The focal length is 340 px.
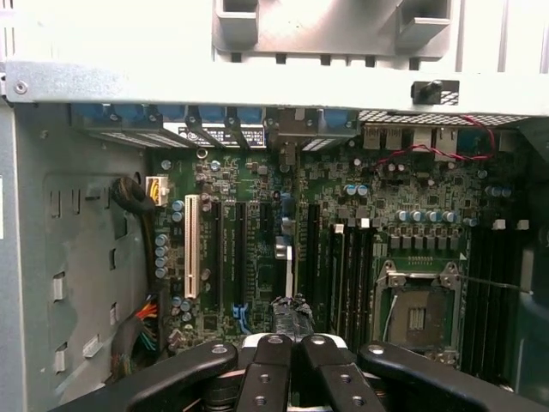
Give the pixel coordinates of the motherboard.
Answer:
(412, 184)

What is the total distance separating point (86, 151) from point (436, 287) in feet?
0.950

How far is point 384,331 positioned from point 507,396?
8.17 inches

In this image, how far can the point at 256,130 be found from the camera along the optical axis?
18.8 cm

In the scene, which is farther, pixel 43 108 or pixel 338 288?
pixel 338 288

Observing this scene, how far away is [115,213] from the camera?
0.234 m

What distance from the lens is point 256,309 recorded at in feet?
0.973

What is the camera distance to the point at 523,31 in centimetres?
30.0

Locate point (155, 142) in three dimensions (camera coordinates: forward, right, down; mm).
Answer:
(240, -84, -48)

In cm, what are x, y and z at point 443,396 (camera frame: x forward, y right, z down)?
(8.2, 4.2, 4.6)

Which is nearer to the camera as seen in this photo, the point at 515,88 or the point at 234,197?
the point at 515,88

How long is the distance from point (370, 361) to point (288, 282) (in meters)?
0.130

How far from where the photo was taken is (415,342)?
0.980ft

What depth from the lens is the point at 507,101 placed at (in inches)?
5.38

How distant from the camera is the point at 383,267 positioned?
0.294 meters

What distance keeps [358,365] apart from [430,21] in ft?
0.877

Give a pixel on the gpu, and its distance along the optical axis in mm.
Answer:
(289, 267), 224 mm

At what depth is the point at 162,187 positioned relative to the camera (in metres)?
0.269

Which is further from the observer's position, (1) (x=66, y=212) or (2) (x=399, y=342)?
(2) (x=399, y=342)
